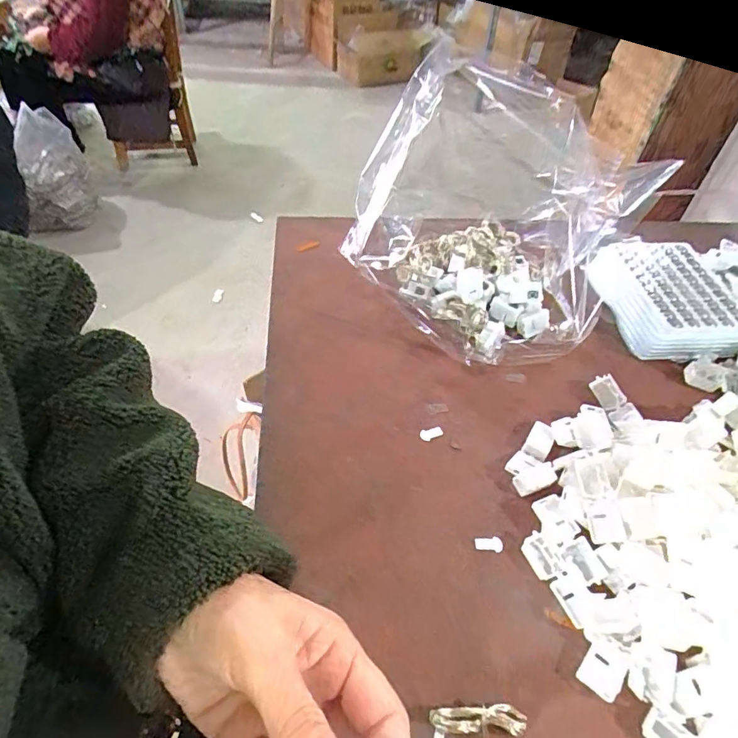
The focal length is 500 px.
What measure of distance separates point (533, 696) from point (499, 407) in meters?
0.193

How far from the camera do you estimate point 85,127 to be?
7.033ft

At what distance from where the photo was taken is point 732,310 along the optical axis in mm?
442

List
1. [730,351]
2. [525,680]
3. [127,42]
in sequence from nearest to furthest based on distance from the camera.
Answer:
[525,680], [730,351], [127,42]

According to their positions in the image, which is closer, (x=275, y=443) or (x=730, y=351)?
(x=275, y=443)

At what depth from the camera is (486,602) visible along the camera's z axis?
0.977 feet

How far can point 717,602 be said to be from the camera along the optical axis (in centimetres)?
27.8

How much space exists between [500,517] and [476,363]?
0.133 metres

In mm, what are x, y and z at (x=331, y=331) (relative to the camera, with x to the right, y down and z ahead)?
(-34, -34, 448)

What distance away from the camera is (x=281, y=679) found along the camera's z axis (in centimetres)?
19.4

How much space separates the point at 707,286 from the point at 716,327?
48 mm

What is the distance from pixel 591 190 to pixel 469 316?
131 millimetres

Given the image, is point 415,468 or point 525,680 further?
point 415,468

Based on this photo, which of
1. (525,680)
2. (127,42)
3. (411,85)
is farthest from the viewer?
(127,42)

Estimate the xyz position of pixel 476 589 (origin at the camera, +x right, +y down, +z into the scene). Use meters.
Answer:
(0.065, 0.134, 0.302)

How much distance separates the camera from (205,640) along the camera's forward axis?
0.205 meters

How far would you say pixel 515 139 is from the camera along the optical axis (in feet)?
1.306

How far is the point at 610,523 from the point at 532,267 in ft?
0.910

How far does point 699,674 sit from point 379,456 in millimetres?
218

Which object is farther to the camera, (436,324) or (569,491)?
(436,324)

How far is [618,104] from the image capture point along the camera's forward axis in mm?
1111

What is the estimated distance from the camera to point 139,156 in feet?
7.167

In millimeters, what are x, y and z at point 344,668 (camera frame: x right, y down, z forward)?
(-11, 131, 218)
